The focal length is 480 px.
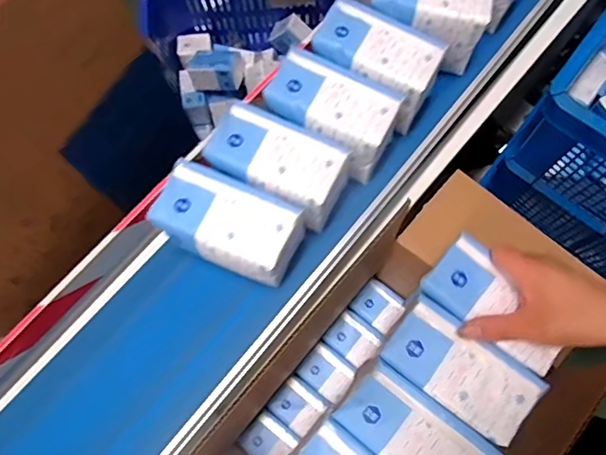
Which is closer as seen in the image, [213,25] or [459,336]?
[459,336]

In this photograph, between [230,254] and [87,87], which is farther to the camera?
[87,87]

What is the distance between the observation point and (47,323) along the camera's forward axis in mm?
447

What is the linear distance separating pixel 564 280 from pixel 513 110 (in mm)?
1109

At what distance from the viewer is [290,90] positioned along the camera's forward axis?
1.504ft

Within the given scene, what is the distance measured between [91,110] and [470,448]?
440 millimetres

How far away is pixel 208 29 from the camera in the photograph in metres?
1.32

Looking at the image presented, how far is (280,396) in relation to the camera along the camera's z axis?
67.2cm

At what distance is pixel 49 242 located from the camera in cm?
49.4

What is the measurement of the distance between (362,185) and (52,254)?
1.059 feet

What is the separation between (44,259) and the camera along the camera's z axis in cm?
49.6

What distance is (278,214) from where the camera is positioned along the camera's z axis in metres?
0.42

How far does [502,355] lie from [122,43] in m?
0.42

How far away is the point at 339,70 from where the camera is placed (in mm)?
472

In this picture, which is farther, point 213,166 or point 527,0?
point 527,0

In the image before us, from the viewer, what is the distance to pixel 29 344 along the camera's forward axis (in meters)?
0.44

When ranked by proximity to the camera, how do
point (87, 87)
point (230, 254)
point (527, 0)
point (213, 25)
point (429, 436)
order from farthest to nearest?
point (213, 25), point (527, 0), point (87, 87), point (230, 254), point (429, 436)

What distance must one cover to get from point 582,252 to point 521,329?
61.2 centimetres

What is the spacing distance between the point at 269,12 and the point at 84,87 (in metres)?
0.92

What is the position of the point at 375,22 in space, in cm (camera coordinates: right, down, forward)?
(7.3, -19.6, 47.9)

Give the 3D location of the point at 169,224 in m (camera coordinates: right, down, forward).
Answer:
(-0.113, -0.001, 0.425)

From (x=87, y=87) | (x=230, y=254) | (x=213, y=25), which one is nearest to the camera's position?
(x=230, y=254)

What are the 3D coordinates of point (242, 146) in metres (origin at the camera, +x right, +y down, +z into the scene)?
(-0.052, -0.070, 0.445)
